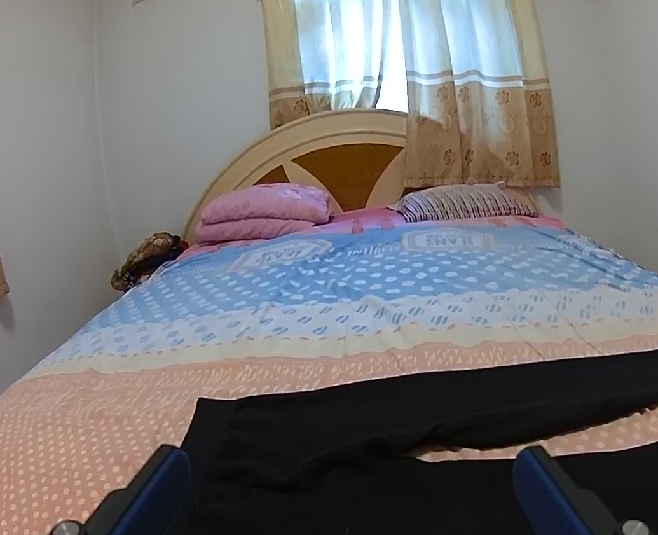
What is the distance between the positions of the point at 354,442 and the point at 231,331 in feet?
1.426

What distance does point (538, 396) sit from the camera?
0.369m

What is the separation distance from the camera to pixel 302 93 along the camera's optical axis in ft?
6.237

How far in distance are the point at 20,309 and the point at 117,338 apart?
3.588 ft

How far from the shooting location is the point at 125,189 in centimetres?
211.3

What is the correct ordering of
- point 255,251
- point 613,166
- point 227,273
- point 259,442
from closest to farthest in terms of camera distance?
1. point 259,442
2. point 227,273
3. point 255,251
4. point 613,166

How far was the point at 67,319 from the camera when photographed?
165.4 centimetres

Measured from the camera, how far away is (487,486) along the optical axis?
10.36 inches

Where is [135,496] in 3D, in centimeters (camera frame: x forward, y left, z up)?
(7.3, 4.8, -5.2)

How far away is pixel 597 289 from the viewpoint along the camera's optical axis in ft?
2.273

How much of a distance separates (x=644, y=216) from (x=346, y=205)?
65.55 inches

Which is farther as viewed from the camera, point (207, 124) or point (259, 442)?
point (207, 124)

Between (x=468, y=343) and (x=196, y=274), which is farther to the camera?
(x=196, y=274)

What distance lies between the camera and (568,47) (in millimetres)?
1670

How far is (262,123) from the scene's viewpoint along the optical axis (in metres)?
1.982

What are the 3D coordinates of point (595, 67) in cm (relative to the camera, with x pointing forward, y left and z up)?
(166.0, -148.4, 125.8)

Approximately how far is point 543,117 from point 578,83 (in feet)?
1.199

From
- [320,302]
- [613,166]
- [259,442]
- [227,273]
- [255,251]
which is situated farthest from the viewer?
[613,166]

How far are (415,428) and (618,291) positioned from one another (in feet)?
2.047

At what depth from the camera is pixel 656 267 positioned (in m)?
1.536

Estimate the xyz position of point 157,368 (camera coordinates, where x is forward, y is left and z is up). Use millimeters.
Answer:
(611, 297, -162)

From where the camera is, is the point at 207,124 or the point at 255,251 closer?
the point at 255,251

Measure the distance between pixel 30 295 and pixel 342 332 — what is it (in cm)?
161.3
